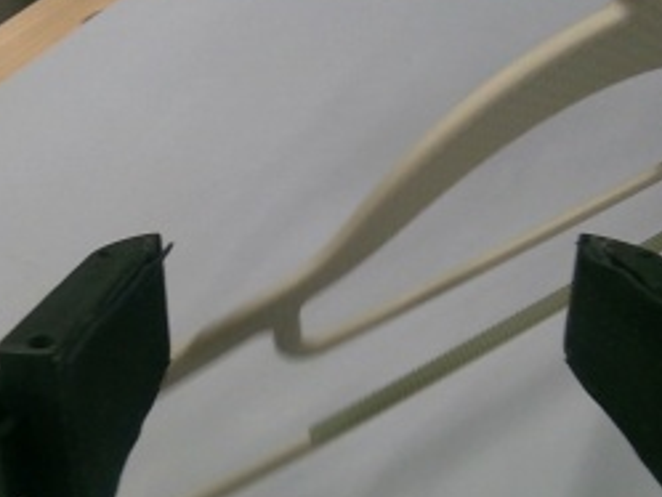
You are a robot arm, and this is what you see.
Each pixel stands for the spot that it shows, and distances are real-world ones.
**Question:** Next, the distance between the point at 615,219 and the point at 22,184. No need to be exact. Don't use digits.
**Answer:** Thirty centimetres.

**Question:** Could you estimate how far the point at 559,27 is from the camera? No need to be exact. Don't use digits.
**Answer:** Thirty-five centimetres.

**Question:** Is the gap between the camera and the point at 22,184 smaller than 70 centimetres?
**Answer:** Yep.

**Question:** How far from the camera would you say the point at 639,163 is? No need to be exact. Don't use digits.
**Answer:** Twenty-nine centimetres.

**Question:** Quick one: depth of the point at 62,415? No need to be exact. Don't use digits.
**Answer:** Seven centimetres.

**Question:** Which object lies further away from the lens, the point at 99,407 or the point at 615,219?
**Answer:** The point at 615,219.

